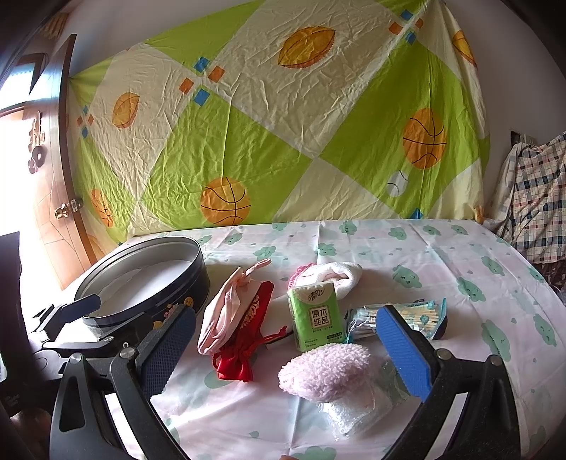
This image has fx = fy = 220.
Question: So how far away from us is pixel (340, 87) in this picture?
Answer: Roughly 39.1 centimeters

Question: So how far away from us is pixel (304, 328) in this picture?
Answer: Roughly 20.4 centimeters

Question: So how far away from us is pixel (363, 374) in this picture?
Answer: Roughly 13.9 centimeters

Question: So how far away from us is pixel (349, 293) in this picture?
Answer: Roughly 29.7 centimeters

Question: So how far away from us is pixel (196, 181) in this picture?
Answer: Roughly 53.4 centimeters

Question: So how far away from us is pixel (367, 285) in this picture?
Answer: Roughly 30.6 centimeters

